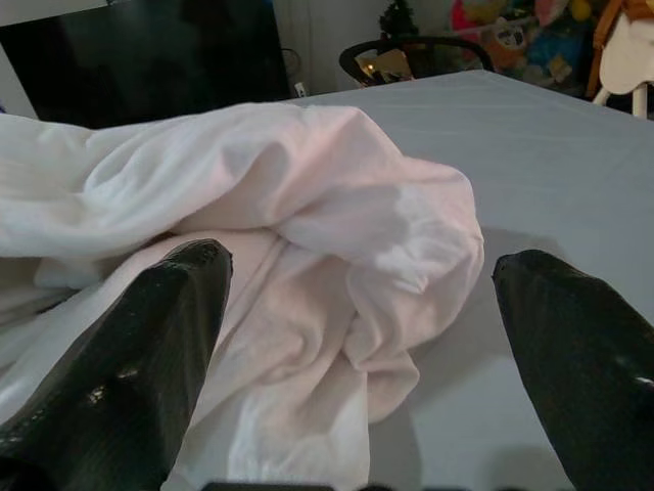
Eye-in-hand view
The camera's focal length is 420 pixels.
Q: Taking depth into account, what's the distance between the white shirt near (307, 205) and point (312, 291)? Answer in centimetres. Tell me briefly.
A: A string stretched from the white shirt near (307, 205) to point (312, 291) would measure 3 centimeters.
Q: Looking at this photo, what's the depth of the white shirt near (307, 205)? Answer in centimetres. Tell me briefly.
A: The white shirt near (307, 205) is at a depth of 16 centimeters.
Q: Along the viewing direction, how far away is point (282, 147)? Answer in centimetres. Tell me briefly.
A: Point (282, 147) appears at a camera distance of 15 centimeters.
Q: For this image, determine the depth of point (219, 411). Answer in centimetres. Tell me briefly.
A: The distance from the camera to point (219, 411) is 12 centimeters.
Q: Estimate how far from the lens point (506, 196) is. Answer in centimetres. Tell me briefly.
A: Seen from the camera, point (506, 196) lies at a depth of 30 centimeters.
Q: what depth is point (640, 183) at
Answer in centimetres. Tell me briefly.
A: Point (640, 183) appears at a camera distance of 28 centimeters.
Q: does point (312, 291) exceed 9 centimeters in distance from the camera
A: Yes.
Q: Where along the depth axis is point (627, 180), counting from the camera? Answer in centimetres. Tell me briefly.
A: The camera sees point (627, 180) at a depth of 29 centimeters.
